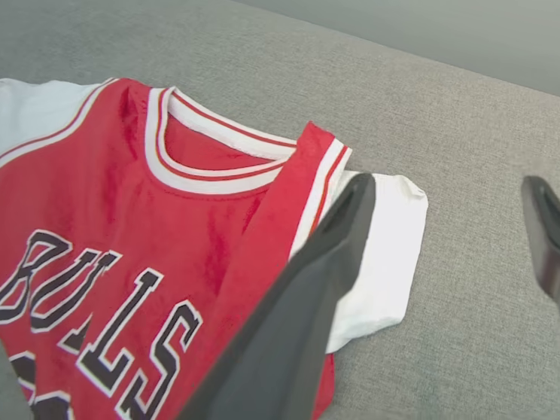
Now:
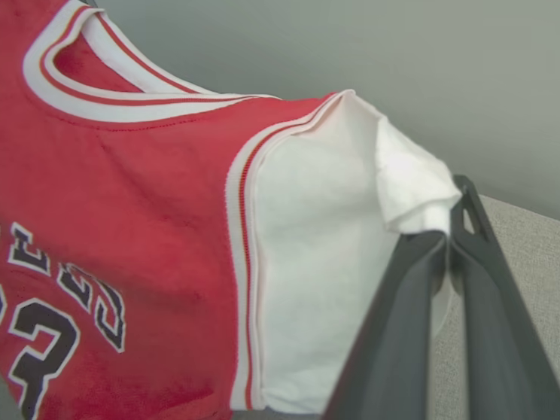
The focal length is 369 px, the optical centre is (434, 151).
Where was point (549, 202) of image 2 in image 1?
out of view
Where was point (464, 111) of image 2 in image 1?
[515, 8]
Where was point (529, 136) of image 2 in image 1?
out of view
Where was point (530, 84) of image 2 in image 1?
out of view
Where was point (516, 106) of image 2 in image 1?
out of view
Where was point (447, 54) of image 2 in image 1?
out of view
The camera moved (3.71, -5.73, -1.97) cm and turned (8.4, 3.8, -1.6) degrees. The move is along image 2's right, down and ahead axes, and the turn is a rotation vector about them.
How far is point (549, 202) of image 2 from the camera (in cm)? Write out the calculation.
Same point in image 1: out of view, so can't triangulate
Depth ~ 63.9 cm
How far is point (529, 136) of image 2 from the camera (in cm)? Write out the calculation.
Same point in image 1: out of view, so can't triangulate
Depth ~ 56.0 cm
